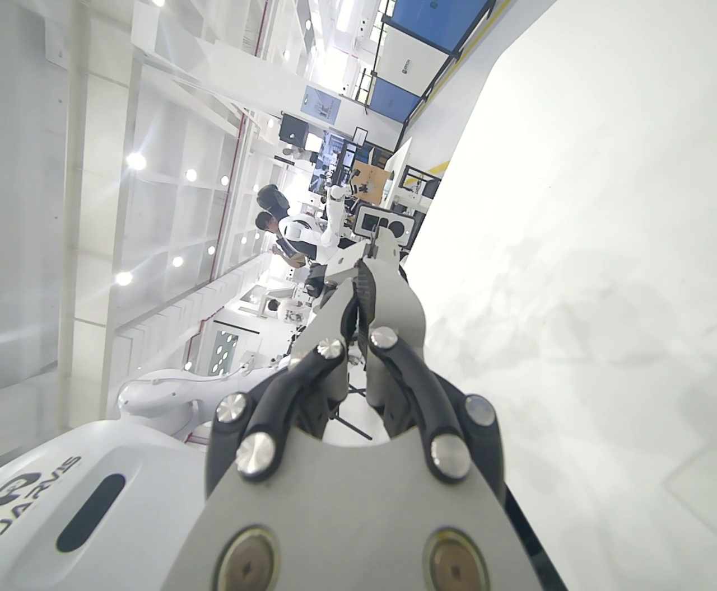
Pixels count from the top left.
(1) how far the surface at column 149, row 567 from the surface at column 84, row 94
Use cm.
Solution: It's about 441.1 centimeters.
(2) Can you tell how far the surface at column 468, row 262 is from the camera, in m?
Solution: About 0.402 meters from the camera.
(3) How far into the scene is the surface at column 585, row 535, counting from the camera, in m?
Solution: About 0.161 meters.
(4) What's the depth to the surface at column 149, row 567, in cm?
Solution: I'd say 24.3 centimeters.
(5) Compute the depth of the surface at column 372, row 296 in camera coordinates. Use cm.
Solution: Somewhere near 10.4 centimeters.
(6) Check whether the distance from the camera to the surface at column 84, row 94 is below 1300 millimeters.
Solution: No
